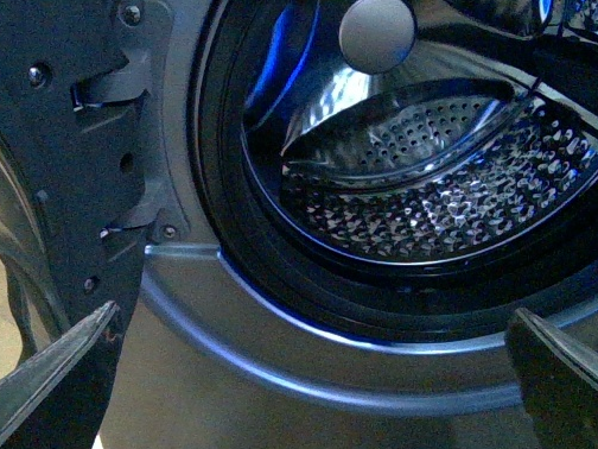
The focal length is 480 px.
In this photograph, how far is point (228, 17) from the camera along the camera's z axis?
269 mm

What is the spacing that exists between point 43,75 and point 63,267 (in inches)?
3.80

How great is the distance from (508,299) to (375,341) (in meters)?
0.123

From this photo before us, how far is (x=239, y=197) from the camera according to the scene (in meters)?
0.345

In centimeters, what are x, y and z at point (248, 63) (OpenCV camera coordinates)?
(-3.1, -9.7, 28.7)

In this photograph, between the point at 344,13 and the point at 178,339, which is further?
the point at 344,13

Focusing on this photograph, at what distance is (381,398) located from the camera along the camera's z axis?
0.450 metres

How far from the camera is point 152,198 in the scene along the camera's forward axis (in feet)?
1.032

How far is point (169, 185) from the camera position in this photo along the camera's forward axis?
0.326m

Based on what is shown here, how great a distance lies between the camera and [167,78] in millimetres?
285

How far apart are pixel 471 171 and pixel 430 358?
32.2cm

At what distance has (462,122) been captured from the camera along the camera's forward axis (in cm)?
75.1

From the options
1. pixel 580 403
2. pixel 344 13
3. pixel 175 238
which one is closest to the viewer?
pixel 580 403

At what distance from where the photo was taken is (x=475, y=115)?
2.430ft

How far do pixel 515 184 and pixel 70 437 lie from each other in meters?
0.567

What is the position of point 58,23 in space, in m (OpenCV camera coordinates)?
(-0.108, -0.091, 0.207)

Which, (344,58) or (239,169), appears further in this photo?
(344,58)

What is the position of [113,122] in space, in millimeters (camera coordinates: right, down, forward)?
(-102, -56, 254)

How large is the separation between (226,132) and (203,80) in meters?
0.037

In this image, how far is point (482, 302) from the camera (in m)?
0.443

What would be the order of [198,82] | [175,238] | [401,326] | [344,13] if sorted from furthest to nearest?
[344,13] → [401,326] → [175,238] → [198,82]

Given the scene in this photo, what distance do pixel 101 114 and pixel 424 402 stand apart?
14.99 inches
